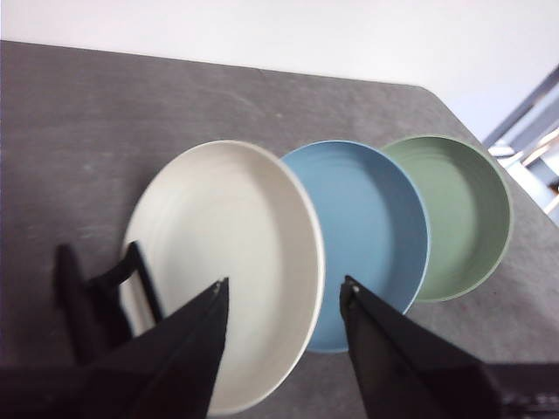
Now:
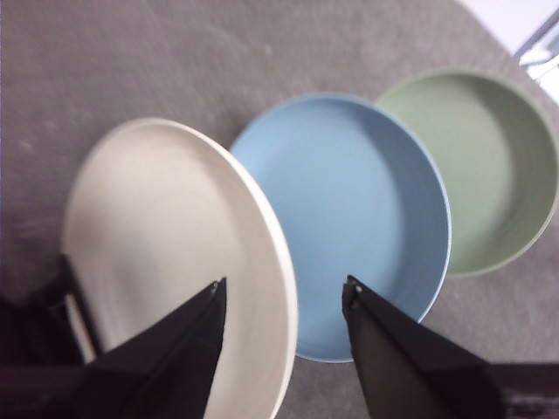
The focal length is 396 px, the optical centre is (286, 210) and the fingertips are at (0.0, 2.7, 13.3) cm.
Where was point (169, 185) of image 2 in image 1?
[221, 194]
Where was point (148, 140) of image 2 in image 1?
[208, 157]
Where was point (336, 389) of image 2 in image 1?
[333, 391]
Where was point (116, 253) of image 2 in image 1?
[171, 250]
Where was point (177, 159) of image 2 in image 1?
[231, 173]
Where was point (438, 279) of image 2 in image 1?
[416, 288]
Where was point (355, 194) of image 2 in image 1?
[356, 218]
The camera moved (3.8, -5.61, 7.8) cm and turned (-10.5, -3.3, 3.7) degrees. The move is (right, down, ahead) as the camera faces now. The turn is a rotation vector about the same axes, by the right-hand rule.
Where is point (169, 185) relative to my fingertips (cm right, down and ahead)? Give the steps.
In image 1: (221, 194)
Lens distortion: small
Corrected for the turn = (221, 194) rotated by (10.5, 3.3, -3.7) degrees = (240, 124)
Shift in x = 240 - 169 = 71 px
Pixels from centre = 240 - 286 = -46 px
Depth = (focal length · move right - pixels from centre · move ahead) / shift = (396 · 3.8 - (-46) · 7.8) / 71 = (1504.8 - (-358.8)) / 71 = 1863.6 / 71 = 26.2 cm
Right of the camera = (x - centre x) · depth / focal length = (169 - 286) · 26.2 / 396 = -7.7 cm
Down from the camera = (y - centre y) · depth / focal length = (185 - 210) · 26.2 / 396 = -1.7 cm
From the fingertips = (right, down, depth) - fingertips = (-7.7, -1.7, 26.2) - (0.0, 2.7, 13.3) = (-7.7, -4.4, 12.9) cm
Would closing now pinch that exact spot? no
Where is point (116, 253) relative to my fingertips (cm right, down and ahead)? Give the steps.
In image 1: (171, 250)
Lens distortion: small
Corrected for the turn = (171, 250) rotated by (10.5, 3.3, -3.7) degrees = (196, 184)
Shift in x = 196 - 116 = 80 px
Pixels from centre = 196 - 286 = -90 px
Depth = (focal length · move right - pixels from centre · move ahead) / shift = (396 · 3.8 - (-90) · 7.8) / 80 = (1504.8 - (-702)) / 80 = 2206.8 / 80 = 27.6 cm
Right of the camera = (x - centre x) · depth / focal length = (116 - 286) · 27.6 / 396 = -11.8 cm
Down from the camera = (y - centre y) · depth / focal length = (253 - 210) · 27.6 / 396 = 3.0 cm
From the fingertips = (right, down, depth) - fingertips = (-11.8, 3.0, 27.6) - (0.0, 2.7, 13.3) = (-11.8, 0.3, 14.3) cm
Would closing now pinch that exact spot? no
